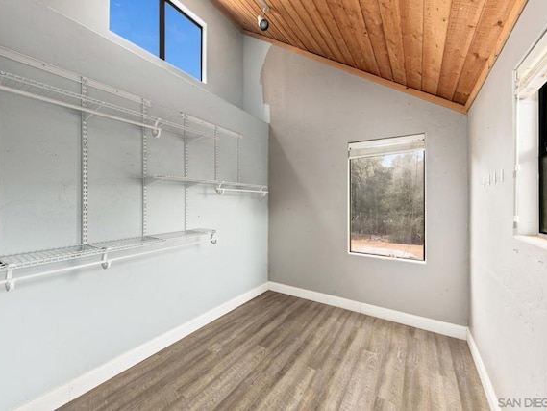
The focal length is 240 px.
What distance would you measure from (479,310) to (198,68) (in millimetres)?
4124

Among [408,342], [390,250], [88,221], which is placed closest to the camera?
[88,221]

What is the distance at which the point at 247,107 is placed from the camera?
12.7 ft

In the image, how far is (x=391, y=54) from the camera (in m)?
2.07

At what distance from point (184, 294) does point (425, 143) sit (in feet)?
9.67

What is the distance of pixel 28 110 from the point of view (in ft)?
4.95

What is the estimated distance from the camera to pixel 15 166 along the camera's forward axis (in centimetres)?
146

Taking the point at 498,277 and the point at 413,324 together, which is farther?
the point at 413,324

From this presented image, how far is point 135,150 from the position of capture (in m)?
2.03

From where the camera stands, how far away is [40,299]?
5.10 ft

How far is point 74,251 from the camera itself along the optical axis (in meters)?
1.59

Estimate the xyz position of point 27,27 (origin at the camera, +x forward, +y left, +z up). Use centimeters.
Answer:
(151, 148, 107)

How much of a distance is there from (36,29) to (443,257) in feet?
12.3

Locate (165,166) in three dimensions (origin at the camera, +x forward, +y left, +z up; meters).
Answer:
(2.27, 0.99, 0.36)

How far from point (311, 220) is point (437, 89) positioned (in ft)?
6.52

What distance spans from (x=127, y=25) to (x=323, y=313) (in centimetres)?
386

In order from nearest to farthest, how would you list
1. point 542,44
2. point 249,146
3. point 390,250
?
1. point 542,44
2. point 390,250
3. point 249,146

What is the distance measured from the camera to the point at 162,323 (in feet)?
7.36

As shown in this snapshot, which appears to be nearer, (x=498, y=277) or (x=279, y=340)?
(x=498, y=277)

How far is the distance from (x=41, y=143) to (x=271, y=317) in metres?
2.55

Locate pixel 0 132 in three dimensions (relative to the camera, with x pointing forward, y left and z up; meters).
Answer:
(1.41, 1.53, 0.41)

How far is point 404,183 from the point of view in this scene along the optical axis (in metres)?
2.69

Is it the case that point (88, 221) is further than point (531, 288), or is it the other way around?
point (88, 221)
